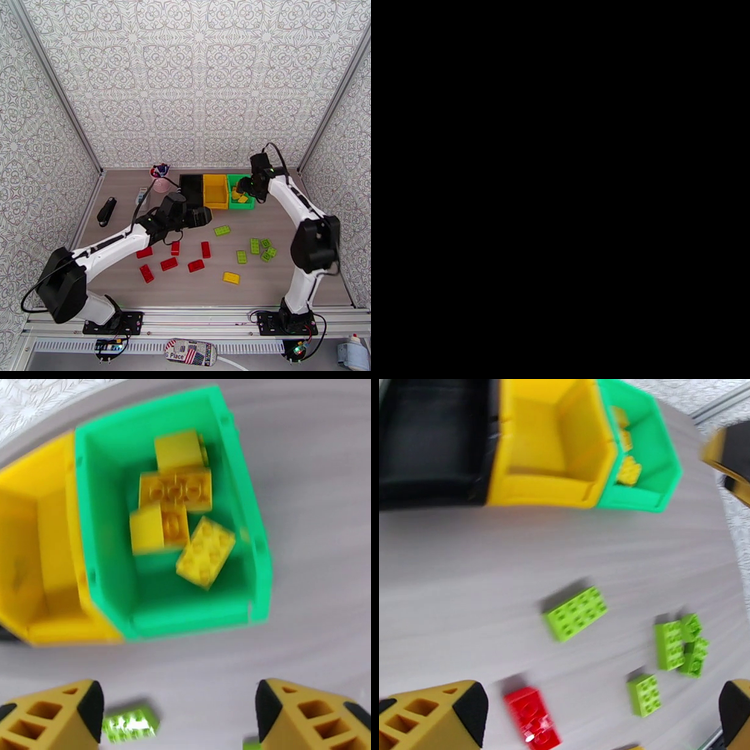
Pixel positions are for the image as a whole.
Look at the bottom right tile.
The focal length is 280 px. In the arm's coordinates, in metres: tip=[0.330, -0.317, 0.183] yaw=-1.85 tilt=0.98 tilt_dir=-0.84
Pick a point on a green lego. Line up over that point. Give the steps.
Green lego: at (577, 613)
Where the gripper would land: (477, 670)
Gap right in the image ≈ 0.092 m
Gap up in the image ≈ 0.061 m
Image right, in the arm's axes = (cos(yaw), sin(yaw)) = (cos(-1.85), sin(-1.85)) = (-0.276, -0.961)
Image up, in the arm's axes = (-sin(yaw), cos(yaw)) = (0.961, -0.276)
Move = gap right × image right + gap up × image up = 0.092 × (-0.276, -0.961) + 0.061 × (0.961, -0.276) = (0.033, -0.105) m
Target = tip + move = (0.330, -0.317) + (0.033, -0.105) = (0.363, -0.422) m
Length of the move = √(0.033² + (-0.105)²) = 0.110 m
Lined up before moving (within 0.02 m)? 0.110 ≥ 0.02, so no
